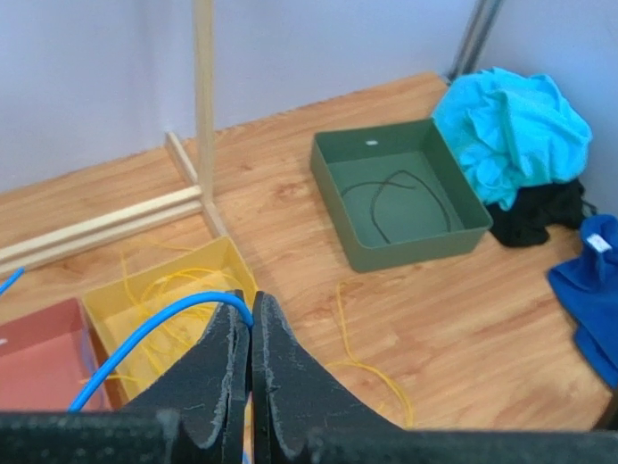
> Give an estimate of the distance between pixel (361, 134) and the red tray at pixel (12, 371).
approximately 0.550 meters
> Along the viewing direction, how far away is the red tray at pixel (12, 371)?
approximately 0.612 meters
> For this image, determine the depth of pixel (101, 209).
approximately 0.762 meters
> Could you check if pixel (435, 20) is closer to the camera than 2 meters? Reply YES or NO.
YES
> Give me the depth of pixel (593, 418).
approximately 0.679 meters
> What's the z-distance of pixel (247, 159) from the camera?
approximately 0.851 meters
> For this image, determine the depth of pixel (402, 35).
approximately 0.927 meters
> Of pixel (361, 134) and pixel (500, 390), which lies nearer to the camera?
pixel (500, 390)
